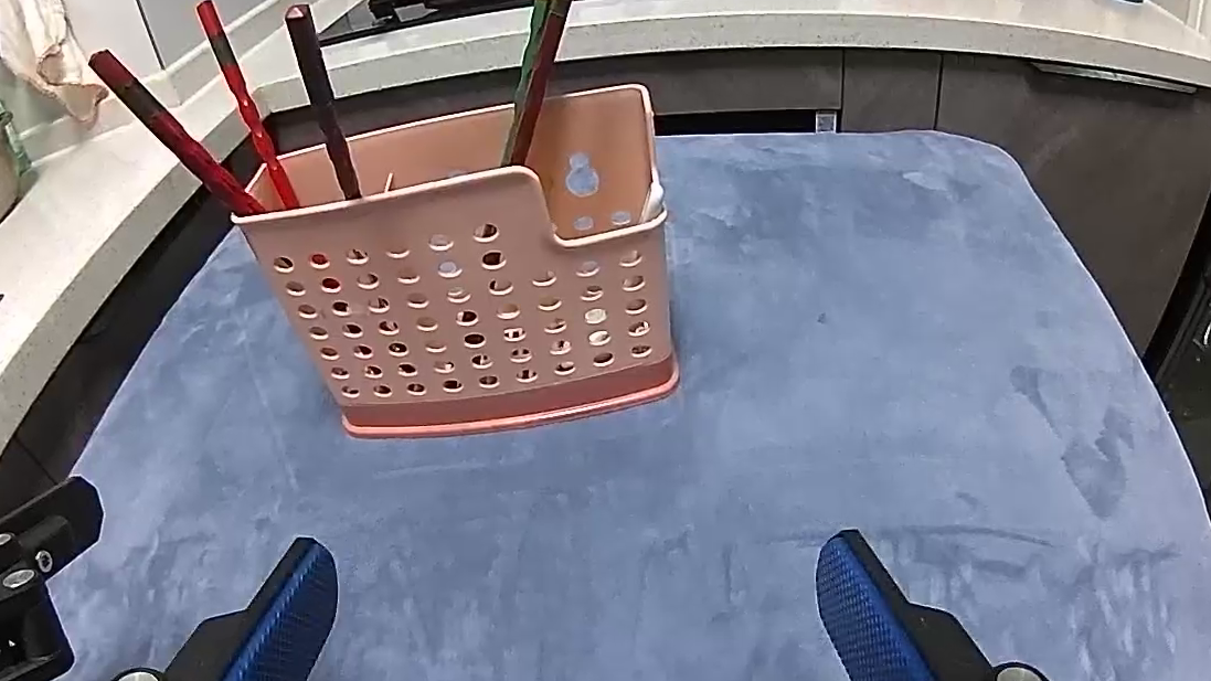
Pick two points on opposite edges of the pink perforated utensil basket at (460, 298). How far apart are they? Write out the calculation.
Actual span ≈ 16.0 cm
Edge pixels: (434, 118), (487, 429)
Span in the image = √((487 − 434)² + (429 − 118)²) = 315 px
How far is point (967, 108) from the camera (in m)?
0.670
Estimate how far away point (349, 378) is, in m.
0.337
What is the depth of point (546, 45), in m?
0.248
